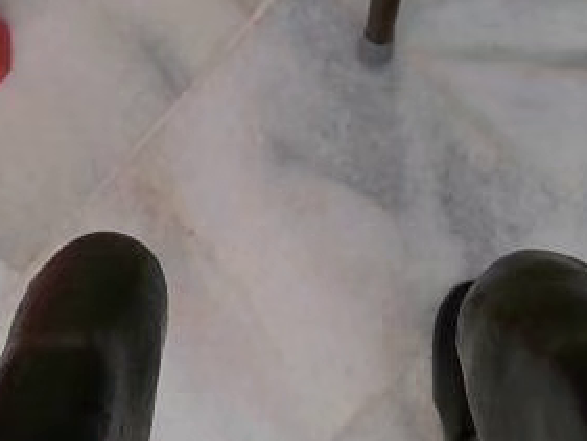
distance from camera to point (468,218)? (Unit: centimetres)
around 63.9 cm
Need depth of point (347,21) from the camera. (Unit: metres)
around 0.655 m
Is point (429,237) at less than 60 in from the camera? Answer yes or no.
yes
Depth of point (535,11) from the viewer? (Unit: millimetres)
around 646 mm
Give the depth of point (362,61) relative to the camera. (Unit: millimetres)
around 653 mm
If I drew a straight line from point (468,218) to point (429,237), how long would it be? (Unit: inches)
around 1.3 in
